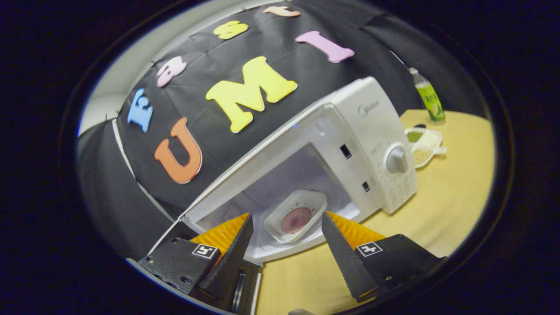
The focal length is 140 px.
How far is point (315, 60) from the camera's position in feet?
1.56

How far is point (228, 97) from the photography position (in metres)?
0.54

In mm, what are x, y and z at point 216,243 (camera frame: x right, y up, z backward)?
(-49, -71, -80)

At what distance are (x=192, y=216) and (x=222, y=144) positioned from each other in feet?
1.44

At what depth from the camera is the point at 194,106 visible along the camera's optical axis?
53.2 centimetres

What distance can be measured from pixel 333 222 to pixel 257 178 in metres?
0.12

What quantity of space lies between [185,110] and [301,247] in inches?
30.53

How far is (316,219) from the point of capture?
0.873 ft

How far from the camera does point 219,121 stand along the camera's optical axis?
562 mm

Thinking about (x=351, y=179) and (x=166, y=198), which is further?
(x=166, y=198)

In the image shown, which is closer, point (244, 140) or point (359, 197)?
point (359, 197)

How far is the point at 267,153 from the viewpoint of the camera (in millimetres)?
175

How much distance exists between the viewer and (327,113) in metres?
0.15

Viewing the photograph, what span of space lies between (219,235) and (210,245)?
0.67 inches

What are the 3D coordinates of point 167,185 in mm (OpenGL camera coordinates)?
(-717, -175, -646)

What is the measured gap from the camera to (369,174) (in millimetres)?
168

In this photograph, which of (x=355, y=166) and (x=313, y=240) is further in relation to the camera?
(x=313, y=240)
